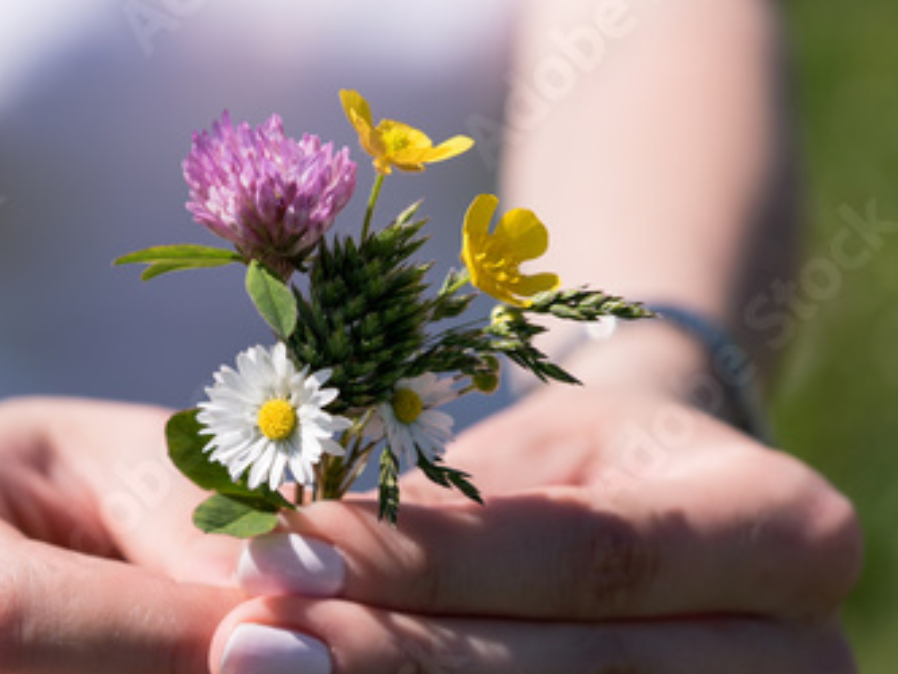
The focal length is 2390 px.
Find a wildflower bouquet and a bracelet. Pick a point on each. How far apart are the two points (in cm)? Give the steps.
Wildflower bouquet: pixel (349, 319), depth ≈ 30.6 cm
Bracelet: pixel (718, 357), depth ≈ 39.6 cm
Offset across the image ≈ 6.6 cm
Depth offset = 39.6 - 30.6 = 9.0 cm
Straight-line distance = sqrt(offset across the image^2 + depth offset^2) = sqrt(6.6^2 + 9.0^2) = 11.2 cm
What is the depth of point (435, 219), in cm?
45.9
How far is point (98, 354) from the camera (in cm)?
45.0
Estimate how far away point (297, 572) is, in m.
0.327
